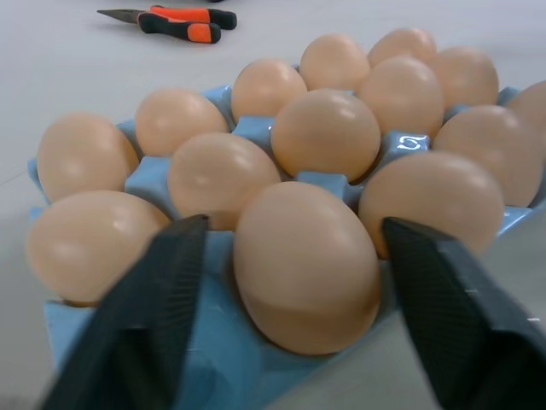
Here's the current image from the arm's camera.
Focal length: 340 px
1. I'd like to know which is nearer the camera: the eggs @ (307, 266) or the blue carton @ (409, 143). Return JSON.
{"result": "eggs"}
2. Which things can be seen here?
There are brown eggs, a blue egg carton, pliers with orange and black handles, and two dark gripper fingers on a pale surface.
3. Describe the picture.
A gripper with two dark fingers is positioned around a brown egg in a blue carton full of eggs, with a pair of pliers lying on the pale surface behind.
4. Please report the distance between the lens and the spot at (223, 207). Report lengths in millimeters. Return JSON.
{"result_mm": 107}
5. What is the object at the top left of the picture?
Pliers with orange and black handles
